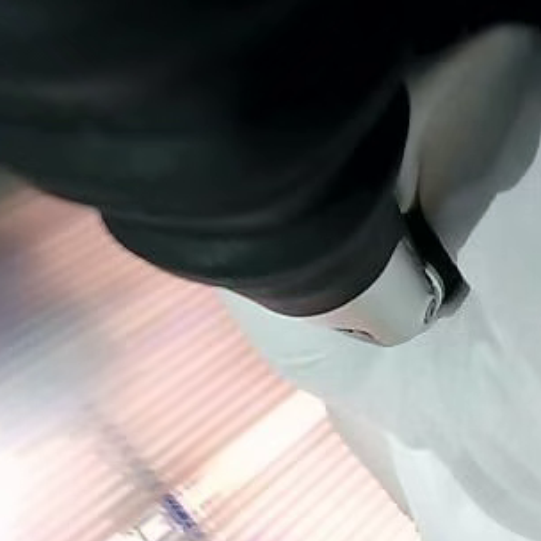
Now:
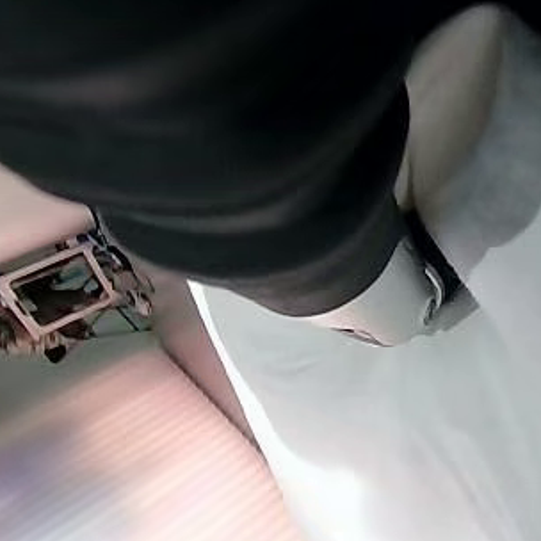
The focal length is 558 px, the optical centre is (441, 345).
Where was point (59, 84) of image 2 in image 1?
on the gripper
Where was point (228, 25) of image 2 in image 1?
on the gripper
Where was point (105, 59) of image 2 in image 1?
on the gripper
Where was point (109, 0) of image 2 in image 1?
on the gripper
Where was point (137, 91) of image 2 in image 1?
on the gripper
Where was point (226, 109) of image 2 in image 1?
on the gripper
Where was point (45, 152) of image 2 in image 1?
on the gripper
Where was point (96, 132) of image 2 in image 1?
on the gripper
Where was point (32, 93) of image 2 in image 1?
on the gripper
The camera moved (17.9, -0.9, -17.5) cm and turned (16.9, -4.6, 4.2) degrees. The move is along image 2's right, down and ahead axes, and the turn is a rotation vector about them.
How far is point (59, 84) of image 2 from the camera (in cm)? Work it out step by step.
Same point in image 1: it moves with the camera, so can't triangulate
Estimated depth ≈ 9.4 cm
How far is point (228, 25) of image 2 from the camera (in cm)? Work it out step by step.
Same point in image 1: it moves with the camera, so can't triangulate
Estimated depth ≈ 9.5 cm
